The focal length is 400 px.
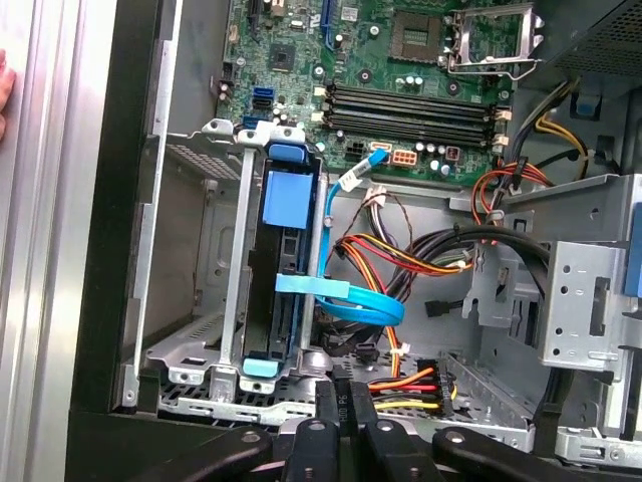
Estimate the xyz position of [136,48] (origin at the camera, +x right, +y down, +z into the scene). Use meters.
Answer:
(-0.083, -0.089, 0.176)

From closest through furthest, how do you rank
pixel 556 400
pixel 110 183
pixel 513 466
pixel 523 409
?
pixel 513 466, pixel 110 183, pixel 556 400, pixel 523 409

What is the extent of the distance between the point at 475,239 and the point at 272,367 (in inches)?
7.11

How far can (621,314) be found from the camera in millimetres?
189

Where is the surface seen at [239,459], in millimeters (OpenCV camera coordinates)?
(-20, 51, 94)

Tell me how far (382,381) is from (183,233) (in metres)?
0.194

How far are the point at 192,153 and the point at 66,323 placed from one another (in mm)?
226

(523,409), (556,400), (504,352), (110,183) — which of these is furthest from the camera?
(504,352)

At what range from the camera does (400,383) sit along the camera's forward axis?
0.166m

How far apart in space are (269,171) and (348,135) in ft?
0.518

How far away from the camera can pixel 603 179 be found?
20.2 centimetres

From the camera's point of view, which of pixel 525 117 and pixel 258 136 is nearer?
pixel 258 136

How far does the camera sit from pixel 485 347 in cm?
32.9

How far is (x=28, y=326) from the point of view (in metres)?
0.351

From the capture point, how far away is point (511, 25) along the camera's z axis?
0.331 meters

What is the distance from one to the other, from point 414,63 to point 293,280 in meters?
0.244

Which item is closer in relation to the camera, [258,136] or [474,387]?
[258,136]

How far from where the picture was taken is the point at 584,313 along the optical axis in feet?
0.618

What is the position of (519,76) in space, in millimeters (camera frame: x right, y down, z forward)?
(158, -135, 313)

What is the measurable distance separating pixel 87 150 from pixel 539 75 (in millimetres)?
390

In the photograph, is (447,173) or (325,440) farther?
(447,173)

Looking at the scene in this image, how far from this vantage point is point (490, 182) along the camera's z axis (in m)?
0.330

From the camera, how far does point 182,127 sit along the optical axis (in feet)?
0.882
